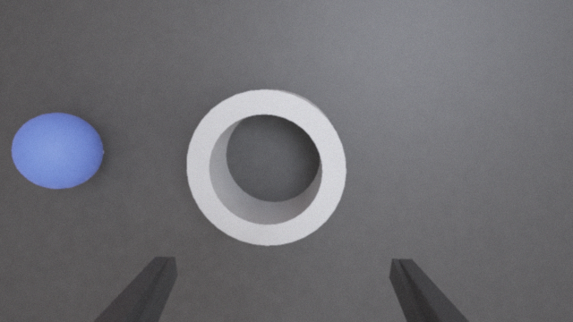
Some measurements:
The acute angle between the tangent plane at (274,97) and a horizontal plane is 0°.
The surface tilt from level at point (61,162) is 37°.
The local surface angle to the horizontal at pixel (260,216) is 90°.
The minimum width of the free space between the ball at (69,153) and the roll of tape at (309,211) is 8 cm.
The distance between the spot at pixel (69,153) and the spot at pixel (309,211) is 17 cm.
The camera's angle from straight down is 13°.
